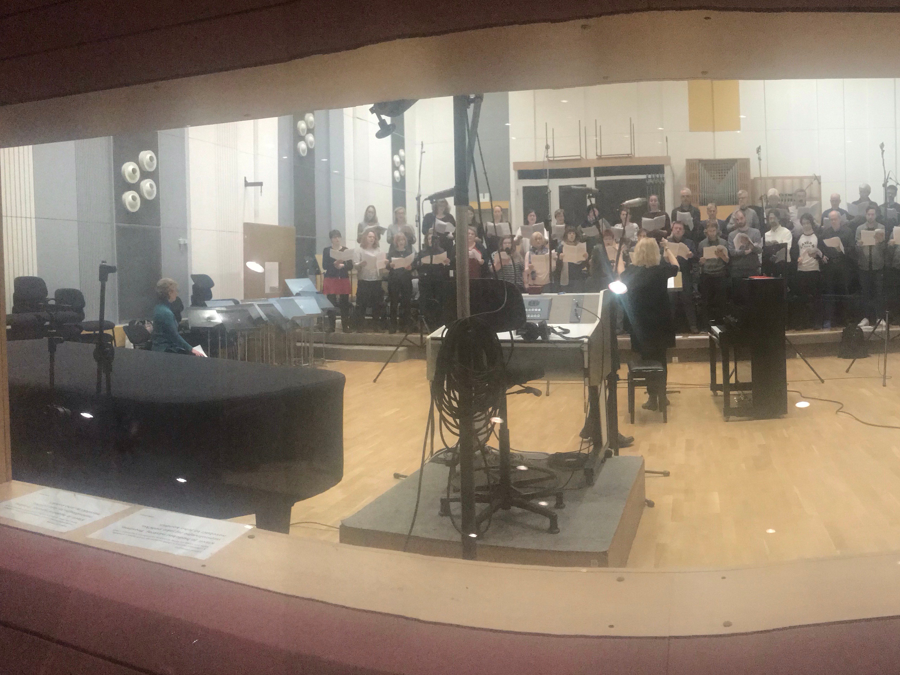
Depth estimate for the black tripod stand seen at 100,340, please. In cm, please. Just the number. 435.7
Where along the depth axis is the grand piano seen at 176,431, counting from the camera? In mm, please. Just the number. 4225
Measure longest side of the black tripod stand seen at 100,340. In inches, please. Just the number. 27.6
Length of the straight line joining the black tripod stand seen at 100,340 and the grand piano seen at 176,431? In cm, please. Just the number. 63.5
